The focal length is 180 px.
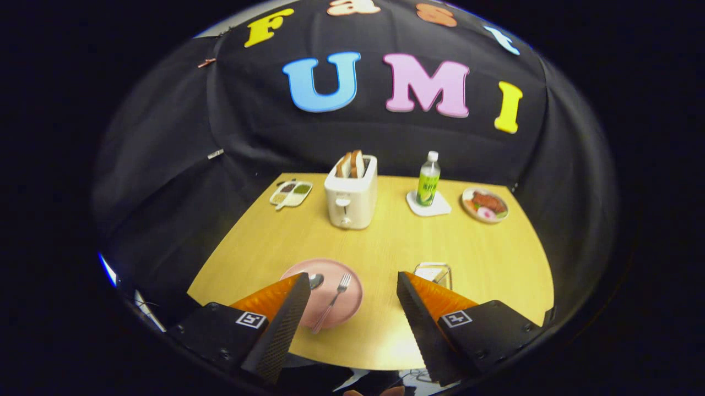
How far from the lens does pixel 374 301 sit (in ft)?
1.125

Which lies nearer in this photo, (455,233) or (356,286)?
(356,286)

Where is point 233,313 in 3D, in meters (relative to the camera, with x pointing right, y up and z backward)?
(-0.066, -0.067, -0.062)

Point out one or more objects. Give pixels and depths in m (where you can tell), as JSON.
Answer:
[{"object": "white toaster", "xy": [351, 201], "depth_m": 0.472}, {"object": "green bottle", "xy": [428, 181], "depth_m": 0.519}, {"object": "pink plate", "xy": [344, 308], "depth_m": 0.328}, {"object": "wire cutlery holder", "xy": [435, 273]}, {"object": "spoon", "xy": [316, 281], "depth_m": 0.386}, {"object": "small divided sauce tray", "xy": [291, 193], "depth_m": 0.716}]

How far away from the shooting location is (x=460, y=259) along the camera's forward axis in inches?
16.00

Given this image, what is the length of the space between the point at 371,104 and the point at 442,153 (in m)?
0.380

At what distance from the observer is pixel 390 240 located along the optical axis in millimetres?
500

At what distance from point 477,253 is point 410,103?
2.099 ft

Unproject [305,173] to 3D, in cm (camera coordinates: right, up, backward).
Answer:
(-26.6, 18.9, -89.5)

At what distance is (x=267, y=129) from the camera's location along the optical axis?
2.344 feet

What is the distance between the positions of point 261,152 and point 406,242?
83.7 cm

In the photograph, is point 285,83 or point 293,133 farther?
point 293,133

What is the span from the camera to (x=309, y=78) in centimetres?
52.6

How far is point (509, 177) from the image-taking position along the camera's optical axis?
2.272ft

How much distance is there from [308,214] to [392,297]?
421 mm

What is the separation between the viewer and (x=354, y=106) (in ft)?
2.001

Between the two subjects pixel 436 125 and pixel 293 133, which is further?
pixel 293 133

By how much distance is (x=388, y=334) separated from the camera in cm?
26.6
